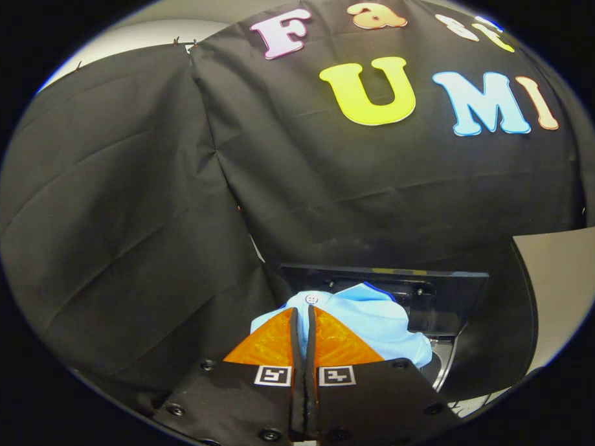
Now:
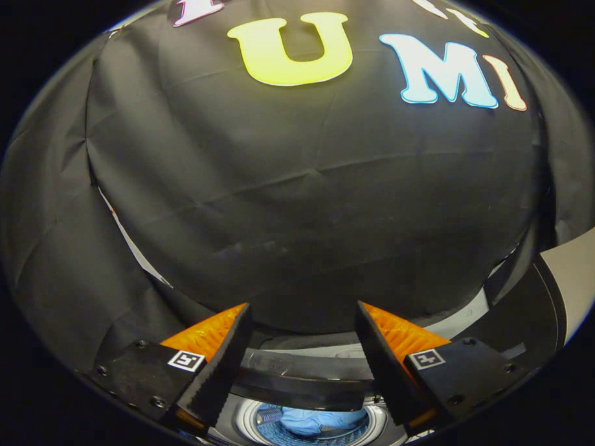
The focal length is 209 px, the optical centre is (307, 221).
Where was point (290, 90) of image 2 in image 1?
[374, 128]
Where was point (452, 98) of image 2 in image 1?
[492, 129]
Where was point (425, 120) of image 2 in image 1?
[473, 149]
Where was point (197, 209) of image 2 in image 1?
[307, 212]
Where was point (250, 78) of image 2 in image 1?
[345, 118]
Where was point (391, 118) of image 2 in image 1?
[447, 149]
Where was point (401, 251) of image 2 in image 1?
[454, 253]
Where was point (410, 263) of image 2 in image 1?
[461, 263]
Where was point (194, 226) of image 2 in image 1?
[303, 224]
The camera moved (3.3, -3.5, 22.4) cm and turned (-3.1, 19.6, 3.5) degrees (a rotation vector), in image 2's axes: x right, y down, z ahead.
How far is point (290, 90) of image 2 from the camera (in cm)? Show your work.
In image 1: (374, 128)
Lens distortion: too large to triangulate
Estimated depth ≈ 40.8 cm
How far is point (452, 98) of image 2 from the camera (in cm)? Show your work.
In image 1: (492, 129)
Lens distortion: too large to triangulate
Estimated depth ≈ 38.1 cm
